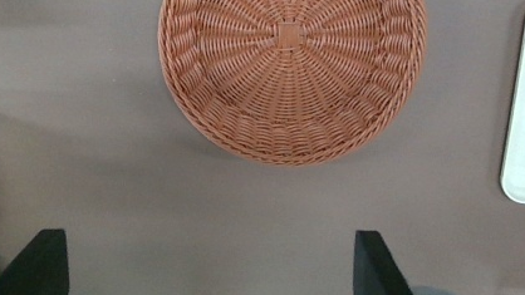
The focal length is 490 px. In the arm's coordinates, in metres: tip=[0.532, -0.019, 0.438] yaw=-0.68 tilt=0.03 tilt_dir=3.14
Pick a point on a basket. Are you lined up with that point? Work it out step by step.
Basket: at (293, 25)
Spot straight below the gripper: (245, 60)
Error right in the image ~ 0.056 m
Error up in the image ~ 0.041 m
Image right, in the arm's axes = (cos(yaw), sin(yaw)) = (cos(-0.68), sin(-0.68)) = (0.778, -0.629)
Image up, in the arm's axes = (-sin(yaw), cos(yaw)) = (0.629, 0.778)
Move = error right * image right + error up * image up = 0.056 * (0.778, -0.629) + 0.041 * (0.629, 0.778) = (0.069, -0.003) m
New position = tip + move = (0.532, -0.019) + (0.069, -0.003) = (0.601, -0.022) m
Distance to move = sqrt(0.069**2 + (-0.003)**2) = 0.069 m
Lined up (within 0.02 m)? 0.069 >= 0.02, so no
